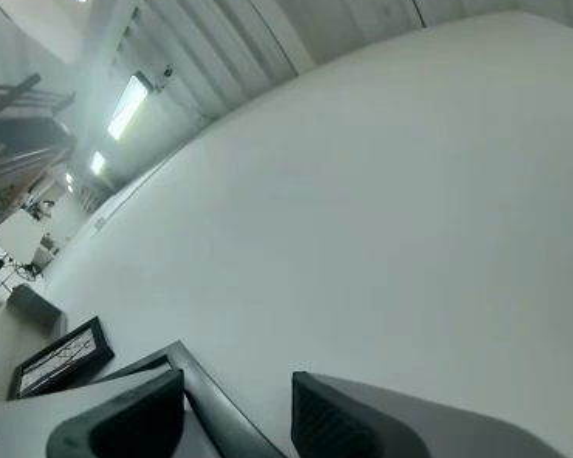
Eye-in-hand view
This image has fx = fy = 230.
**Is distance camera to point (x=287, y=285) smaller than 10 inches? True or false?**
True

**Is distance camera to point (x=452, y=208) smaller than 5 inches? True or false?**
False

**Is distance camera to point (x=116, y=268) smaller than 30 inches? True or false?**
True

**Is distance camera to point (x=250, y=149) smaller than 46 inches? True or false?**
True

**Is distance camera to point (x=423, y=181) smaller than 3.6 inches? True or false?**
False

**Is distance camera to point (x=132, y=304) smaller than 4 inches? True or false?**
False

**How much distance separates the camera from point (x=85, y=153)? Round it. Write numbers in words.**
One hundred nineteen inches

